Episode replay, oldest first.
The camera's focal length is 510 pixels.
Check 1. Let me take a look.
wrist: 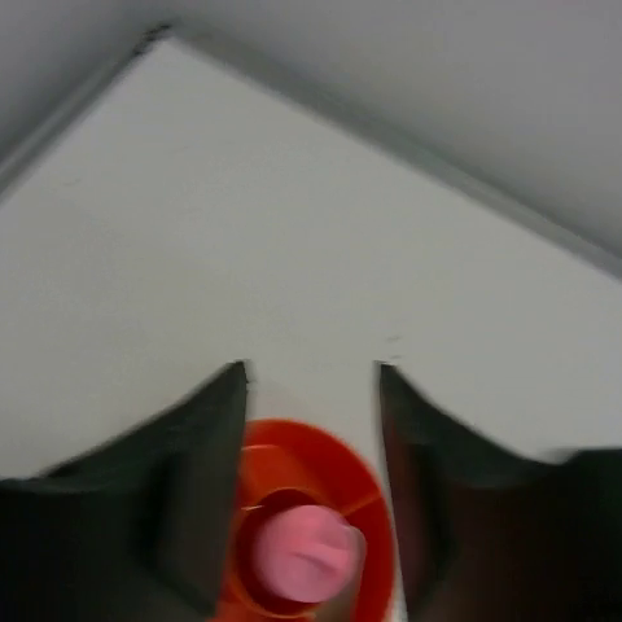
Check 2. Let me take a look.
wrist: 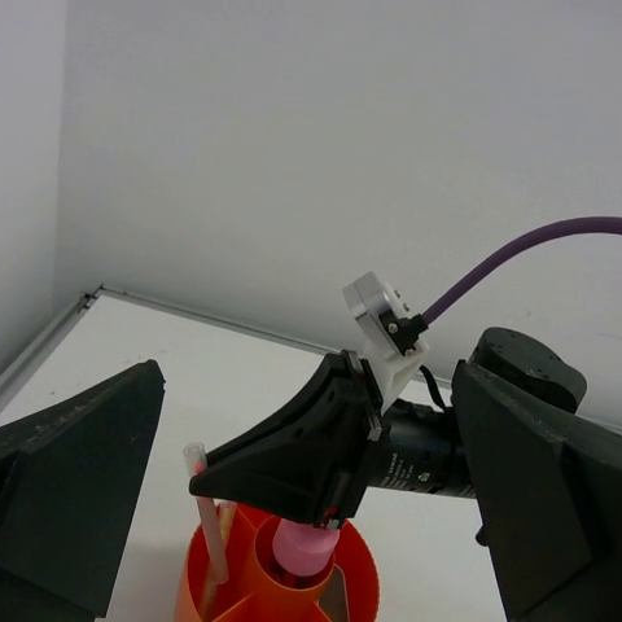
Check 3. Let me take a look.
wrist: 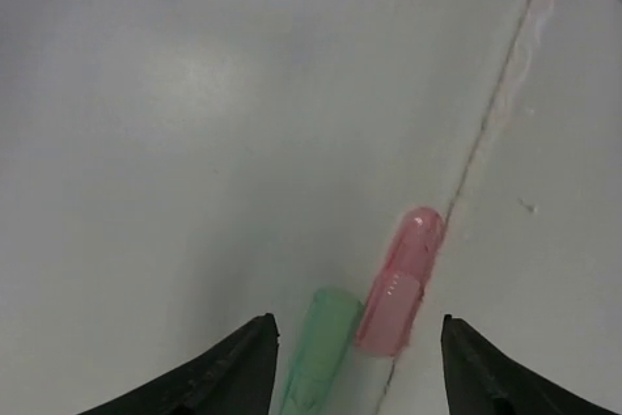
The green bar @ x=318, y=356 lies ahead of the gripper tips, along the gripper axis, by 6 cm.
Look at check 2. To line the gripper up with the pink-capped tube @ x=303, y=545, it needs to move 1 cm left.
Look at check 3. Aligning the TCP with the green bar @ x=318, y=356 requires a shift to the left.
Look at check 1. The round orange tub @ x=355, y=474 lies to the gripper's right.
